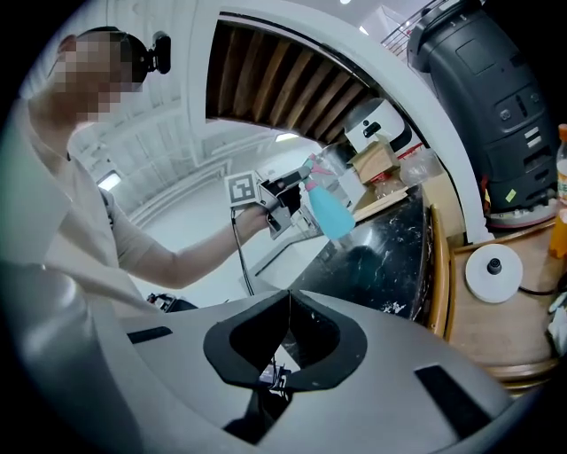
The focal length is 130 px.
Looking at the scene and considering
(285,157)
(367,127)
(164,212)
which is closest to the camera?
(367,127)

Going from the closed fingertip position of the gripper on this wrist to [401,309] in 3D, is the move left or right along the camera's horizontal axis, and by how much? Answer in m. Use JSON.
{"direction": "right", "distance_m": 0.131}

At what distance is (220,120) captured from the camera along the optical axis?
144.4 centimetres

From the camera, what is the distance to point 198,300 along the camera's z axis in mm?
1922

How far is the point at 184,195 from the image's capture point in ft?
7.306

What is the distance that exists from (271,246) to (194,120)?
249.8cm

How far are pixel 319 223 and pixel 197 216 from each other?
8.944 feet

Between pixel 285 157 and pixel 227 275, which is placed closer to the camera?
pixel 227 275

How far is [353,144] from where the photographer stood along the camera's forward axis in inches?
42.80

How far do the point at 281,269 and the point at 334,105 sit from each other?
235.2cm

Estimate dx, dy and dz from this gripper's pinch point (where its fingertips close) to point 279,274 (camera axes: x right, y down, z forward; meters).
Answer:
(-0.029, 0.129, 0.386)

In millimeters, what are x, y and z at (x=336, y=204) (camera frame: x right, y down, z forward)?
(110, -52, 299)

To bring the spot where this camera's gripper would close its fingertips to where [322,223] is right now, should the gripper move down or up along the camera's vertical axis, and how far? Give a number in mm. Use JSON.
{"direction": "up", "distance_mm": 60}

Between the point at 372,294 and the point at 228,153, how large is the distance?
2751mm

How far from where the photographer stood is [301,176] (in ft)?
0.935

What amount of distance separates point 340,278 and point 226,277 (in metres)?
2.480

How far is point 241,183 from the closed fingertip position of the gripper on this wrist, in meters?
0.215

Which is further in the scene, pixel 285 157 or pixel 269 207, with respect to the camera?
pixel 285 157

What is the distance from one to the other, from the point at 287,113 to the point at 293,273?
2.216 meters

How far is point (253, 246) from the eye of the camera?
2.636 m

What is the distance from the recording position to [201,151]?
182.5cm

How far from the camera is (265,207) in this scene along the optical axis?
25.9 centimetres

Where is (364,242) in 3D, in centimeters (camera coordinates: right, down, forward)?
(17.0, 3.5, 27.6)

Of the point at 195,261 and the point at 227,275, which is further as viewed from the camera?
the point at 227,275

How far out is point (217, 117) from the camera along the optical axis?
1388mm

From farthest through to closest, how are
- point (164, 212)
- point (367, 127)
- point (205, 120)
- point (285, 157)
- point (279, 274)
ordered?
point (285, 157) → point (164, 212) → point (205, 120) → point (367, 127) → point (279, 274)

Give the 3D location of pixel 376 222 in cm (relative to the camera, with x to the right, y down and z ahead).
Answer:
(22.9, -1.2, 31.1)
